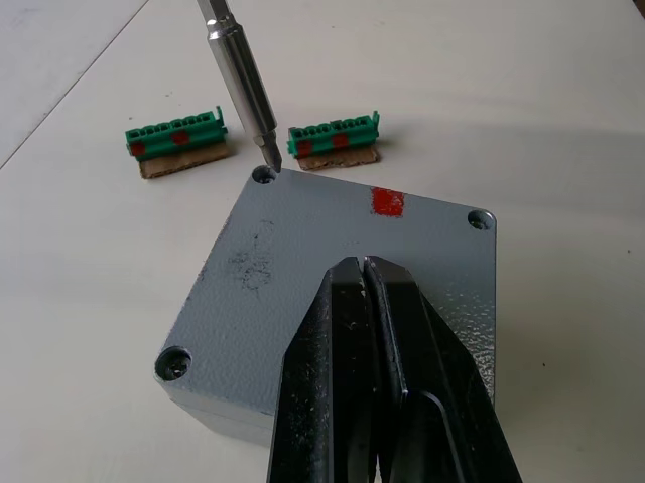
Input: In a left-right mirrored copy of the photo, which side of the green terminal block located at 359,131 is the green connector on, left or right?
Output: right
Input: If each half of the frame held a separate inventory, which half's inventory, left or right, would be missing the green connector?
Output: right
